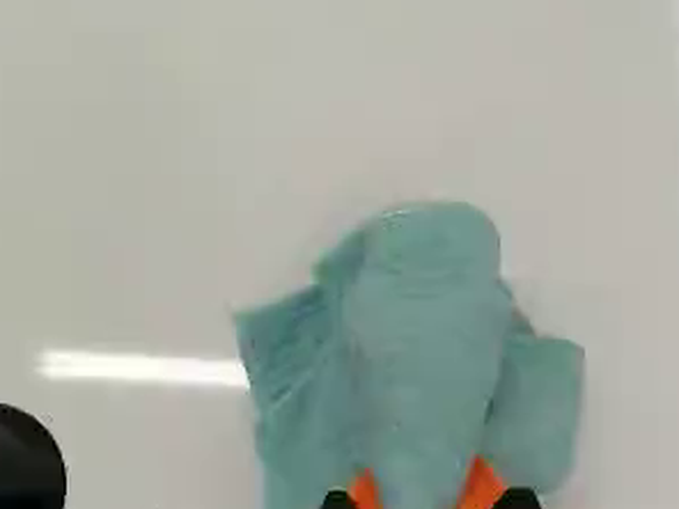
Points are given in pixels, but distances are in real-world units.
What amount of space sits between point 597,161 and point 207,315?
21.5cm

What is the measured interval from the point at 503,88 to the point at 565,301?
126mm

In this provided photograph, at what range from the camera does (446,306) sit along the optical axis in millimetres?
163

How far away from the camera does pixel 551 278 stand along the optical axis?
26.5 centimetres

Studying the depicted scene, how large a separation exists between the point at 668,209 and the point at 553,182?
0.061 metres

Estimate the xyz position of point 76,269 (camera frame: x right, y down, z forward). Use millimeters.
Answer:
(-131, 10, 302)

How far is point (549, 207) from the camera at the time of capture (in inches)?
11.09

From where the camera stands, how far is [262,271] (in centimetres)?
28.8

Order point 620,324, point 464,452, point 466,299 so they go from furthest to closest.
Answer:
1. point 620,324
2. point 466,299
3. point 464,452

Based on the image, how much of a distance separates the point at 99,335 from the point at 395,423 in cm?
19.3

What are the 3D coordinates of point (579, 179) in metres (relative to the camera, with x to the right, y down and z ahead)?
(0.125, -0.039, 0.286)

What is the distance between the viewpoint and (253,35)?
13.76 inches

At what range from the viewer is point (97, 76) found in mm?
351

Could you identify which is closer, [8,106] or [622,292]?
[622,292]

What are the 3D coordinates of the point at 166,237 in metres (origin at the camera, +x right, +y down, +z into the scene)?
(-0.087, -0.006, 0.303)

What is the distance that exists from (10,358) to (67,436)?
51mm

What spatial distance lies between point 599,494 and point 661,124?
0.655 feet

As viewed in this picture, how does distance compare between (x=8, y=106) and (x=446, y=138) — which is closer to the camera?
(x=446, y=138)

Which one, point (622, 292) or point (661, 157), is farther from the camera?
point (661, 157)

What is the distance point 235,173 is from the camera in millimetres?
314

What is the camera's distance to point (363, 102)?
0.322 m

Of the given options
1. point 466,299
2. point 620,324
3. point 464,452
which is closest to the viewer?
point 464,452

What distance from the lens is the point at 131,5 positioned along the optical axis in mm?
369
